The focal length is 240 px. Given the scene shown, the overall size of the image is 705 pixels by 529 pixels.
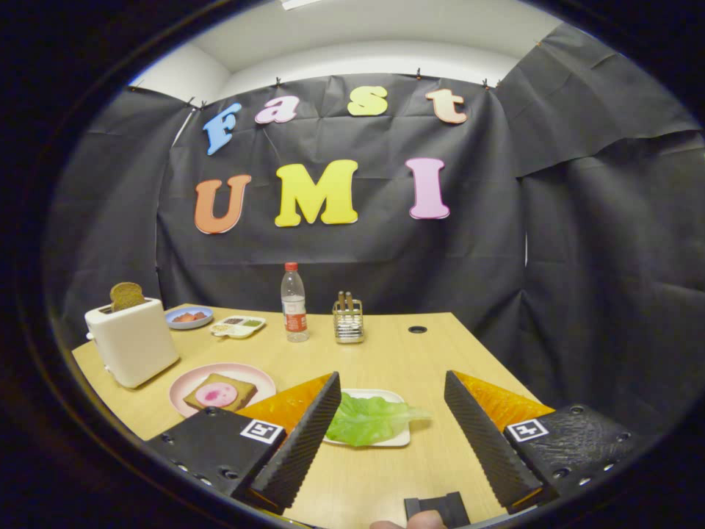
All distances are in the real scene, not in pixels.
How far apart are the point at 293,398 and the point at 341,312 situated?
48.9cm

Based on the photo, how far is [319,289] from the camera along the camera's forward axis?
3.188 feet

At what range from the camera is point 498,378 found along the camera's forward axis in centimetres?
32.2

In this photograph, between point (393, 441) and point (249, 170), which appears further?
point (249, 170)

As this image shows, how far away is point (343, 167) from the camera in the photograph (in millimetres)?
934

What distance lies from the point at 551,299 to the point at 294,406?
0.942 meters

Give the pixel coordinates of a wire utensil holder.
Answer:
(348,320)

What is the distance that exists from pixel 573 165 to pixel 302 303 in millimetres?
1004

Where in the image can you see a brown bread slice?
(126, 295)

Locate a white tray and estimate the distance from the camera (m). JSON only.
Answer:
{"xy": [392, 441], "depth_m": 0.206}

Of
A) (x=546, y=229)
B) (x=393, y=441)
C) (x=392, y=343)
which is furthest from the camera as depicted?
(x=546, y=229)

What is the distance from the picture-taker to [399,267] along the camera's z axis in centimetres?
95.0

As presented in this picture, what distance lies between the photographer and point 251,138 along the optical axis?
93.3 cm

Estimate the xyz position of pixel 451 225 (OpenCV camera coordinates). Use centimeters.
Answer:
(40.3, -18.7, 90.8)

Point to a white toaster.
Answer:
(134, 341)

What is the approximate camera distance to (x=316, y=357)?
0.503m

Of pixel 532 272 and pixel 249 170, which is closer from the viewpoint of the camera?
pixel 532 272

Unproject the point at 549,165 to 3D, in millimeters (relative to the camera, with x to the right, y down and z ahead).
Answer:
(704, -443, 570)

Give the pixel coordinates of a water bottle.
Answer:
(294,303)

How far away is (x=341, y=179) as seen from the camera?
0.940m

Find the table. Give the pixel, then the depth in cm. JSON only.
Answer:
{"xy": [429, 353], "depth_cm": 47.6}

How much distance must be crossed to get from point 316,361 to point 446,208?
81.0cm

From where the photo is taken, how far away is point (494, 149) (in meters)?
0.805
